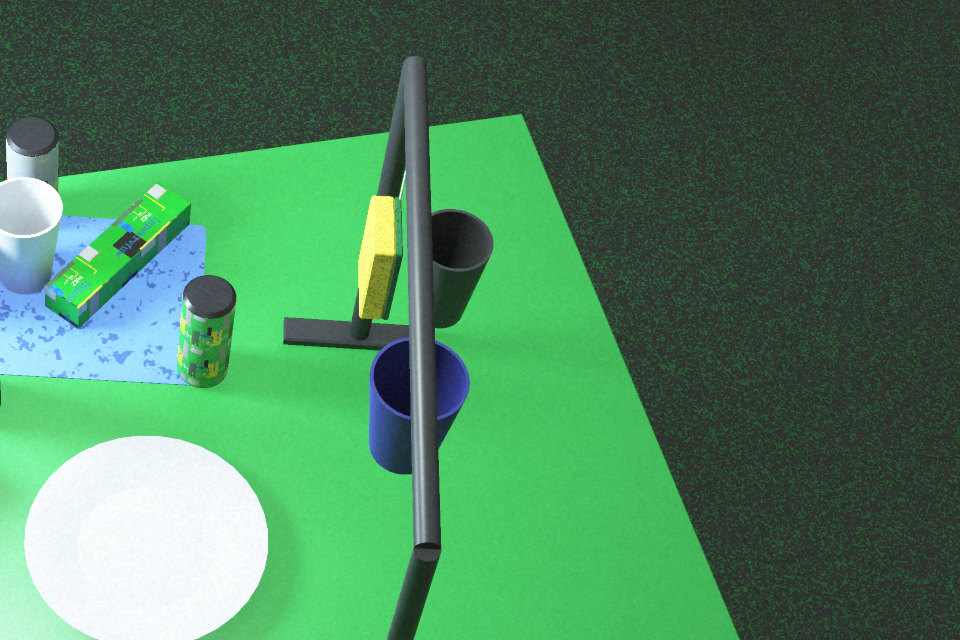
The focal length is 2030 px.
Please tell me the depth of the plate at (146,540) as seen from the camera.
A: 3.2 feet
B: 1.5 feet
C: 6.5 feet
C
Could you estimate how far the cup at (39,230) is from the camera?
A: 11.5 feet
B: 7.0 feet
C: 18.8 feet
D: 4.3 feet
B
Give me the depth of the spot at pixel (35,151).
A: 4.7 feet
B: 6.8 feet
B
